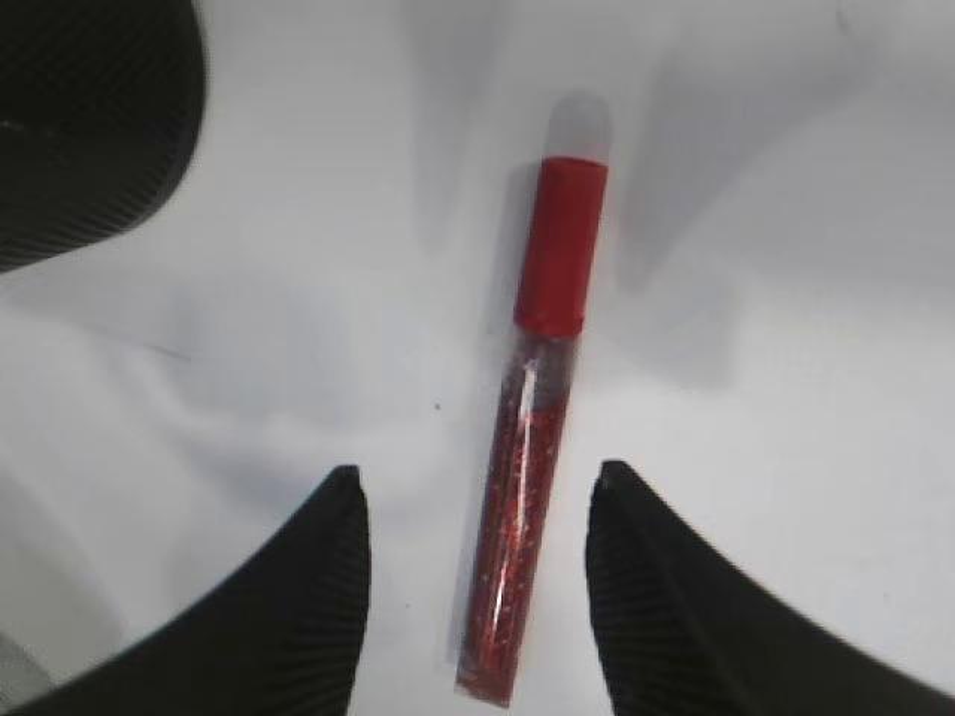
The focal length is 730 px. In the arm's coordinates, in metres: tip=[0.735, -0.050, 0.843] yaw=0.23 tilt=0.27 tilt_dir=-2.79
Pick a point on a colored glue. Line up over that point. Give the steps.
Colored glue: pixel (539, 446)
Going straight down, the gripper lands at: (513, 385)
Error right in the image ≈ 0.006 m
Error up in the image ≈ -0.013 m
Image right, in the arm's axes = (cos(yaw), sin(yaw)) = (cos(0.23), sin(0.23)) = (0.974, 0.228)
Image up, in the arm's axes = (-sin(yaw), cos(yaw)) = (-0.228, 0.974)
Move = error right × image right + error up × image up = 0.006 × (0.974, 0.228) + (-0.013) × (-0.228, 0.974) = (0.009, -0.011) m
Goal = tip + move = (0.735, -0.050) + (0.009, -0.011) = (0.744, -0.061) m
Length of the move = √(0.009² + (-0.011)²) = 0.014 m
Lined up before the move (within 0.02 m)? 0.014 < 0.02, so yes
